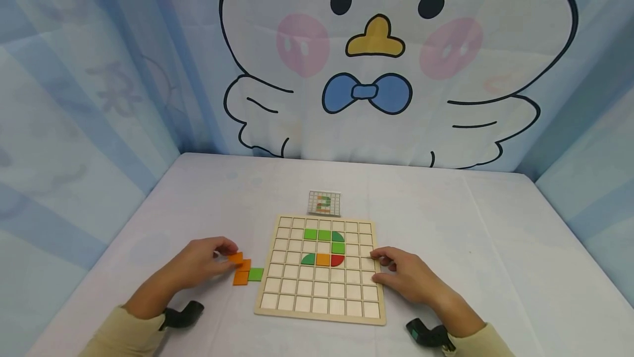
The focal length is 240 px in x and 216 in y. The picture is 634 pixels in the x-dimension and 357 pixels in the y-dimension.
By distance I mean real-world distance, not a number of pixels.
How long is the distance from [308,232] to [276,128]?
1.082 ft

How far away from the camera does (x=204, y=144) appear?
28.76 inches

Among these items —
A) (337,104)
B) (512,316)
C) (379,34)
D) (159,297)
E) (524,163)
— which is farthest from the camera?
(524,163)

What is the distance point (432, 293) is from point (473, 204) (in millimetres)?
335

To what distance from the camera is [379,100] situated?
579mm

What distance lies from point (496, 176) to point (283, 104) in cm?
62.1

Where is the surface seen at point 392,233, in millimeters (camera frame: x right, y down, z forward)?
(172, 128, 531)

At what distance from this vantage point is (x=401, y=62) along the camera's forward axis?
50.8cm

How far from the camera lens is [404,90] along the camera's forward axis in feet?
1.78

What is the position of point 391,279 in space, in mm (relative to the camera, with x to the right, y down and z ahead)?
(133, 190, 415)

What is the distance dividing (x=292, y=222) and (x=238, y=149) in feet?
0.98

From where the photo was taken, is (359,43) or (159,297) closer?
(159,297)

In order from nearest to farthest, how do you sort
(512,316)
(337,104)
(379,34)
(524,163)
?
(512,316) → (379,34) → (337,104) → (524,163)

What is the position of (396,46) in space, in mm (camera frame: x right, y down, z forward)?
(165, -302, 489)

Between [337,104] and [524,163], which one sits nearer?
[337,104]

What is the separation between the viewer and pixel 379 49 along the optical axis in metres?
0.49

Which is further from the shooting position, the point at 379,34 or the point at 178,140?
the point at 178,140

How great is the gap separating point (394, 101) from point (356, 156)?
0.20 meters

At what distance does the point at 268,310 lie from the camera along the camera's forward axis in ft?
1.35

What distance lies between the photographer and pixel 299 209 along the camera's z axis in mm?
569

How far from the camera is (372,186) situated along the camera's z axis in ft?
2.09

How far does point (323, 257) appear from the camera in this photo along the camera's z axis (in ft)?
1.58

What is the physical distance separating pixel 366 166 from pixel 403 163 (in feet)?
0.35
